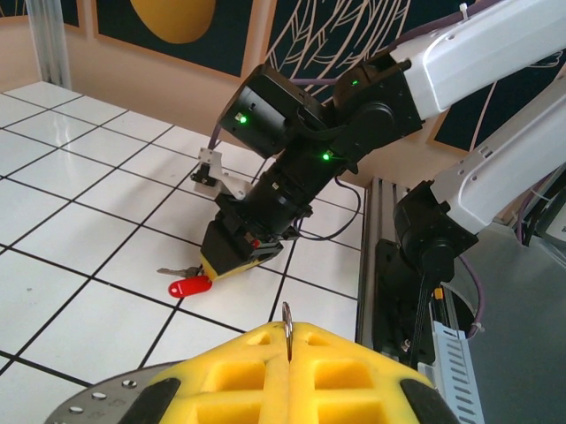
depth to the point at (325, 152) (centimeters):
30.8
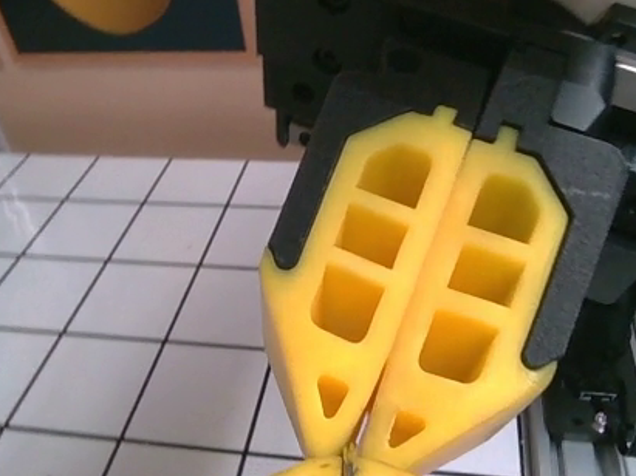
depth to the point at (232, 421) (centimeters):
47.0
